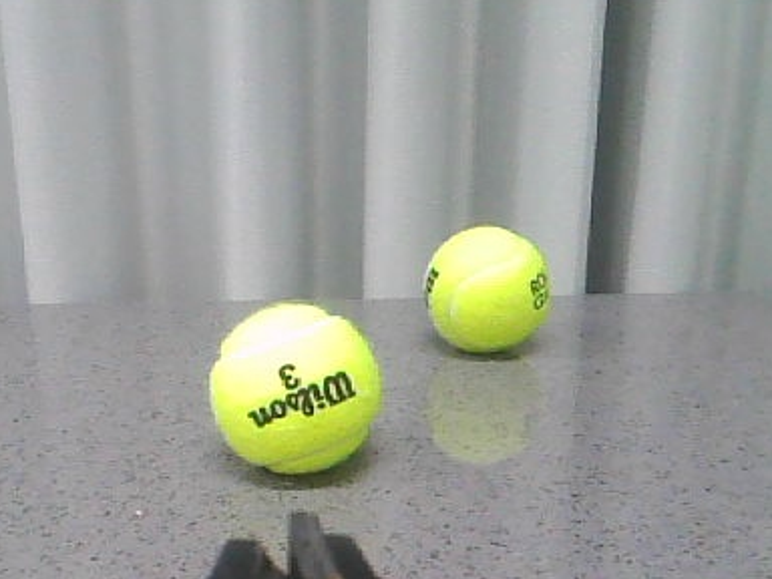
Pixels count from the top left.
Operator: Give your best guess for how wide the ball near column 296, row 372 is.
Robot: About 0.062 m.
